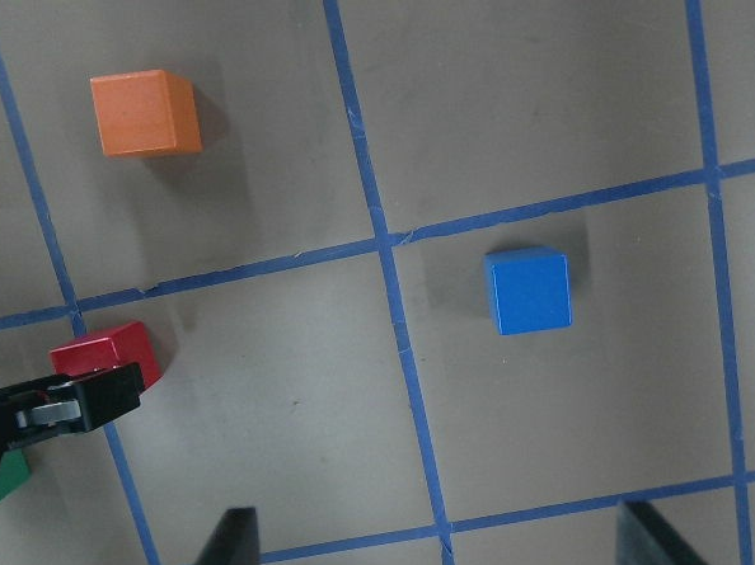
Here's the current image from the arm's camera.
The camera's distance to the green cube comes out to forty-seven centimetres.
The side-to-side move that centers the gripper on the green cube is thirty-one centimetres left.
